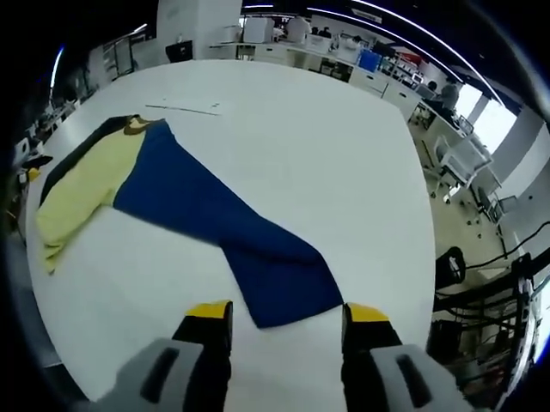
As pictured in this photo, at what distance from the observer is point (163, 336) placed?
11.5cm

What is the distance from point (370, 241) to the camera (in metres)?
0.201

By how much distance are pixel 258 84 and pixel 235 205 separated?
1.460 ft

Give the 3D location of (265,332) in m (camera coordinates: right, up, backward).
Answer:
(-0.015, -0.101, -0.137)

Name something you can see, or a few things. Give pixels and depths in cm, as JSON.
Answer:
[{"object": "white table", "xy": [301, 120], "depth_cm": 32.3}]

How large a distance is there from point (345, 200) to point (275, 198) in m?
0.091

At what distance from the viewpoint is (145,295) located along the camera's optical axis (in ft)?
0.430

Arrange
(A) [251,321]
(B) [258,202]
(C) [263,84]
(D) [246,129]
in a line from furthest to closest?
1. (C) [263,84]
2. (D) [246,129]
3. (B) [258,202]
4. (A) [251,321]

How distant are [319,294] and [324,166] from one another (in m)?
0.182

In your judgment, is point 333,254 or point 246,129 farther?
point 246,129

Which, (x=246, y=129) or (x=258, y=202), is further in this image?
(x=246, y=129)

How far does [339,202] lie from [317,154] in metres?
0.093

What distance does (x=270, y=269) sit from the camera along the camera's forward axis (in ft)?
0.548

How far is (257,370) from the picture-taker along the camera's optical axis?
11.7cm

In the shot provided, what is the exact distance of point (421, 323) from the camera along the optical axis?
150mm

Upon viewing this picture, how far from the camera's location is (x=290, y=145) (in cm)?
27.2

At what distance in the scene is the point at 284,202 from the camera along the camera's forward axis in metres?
0.212

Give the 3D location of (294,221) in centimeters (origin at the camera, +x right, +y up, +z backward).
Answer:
(1.2, -0.3, -20.0)
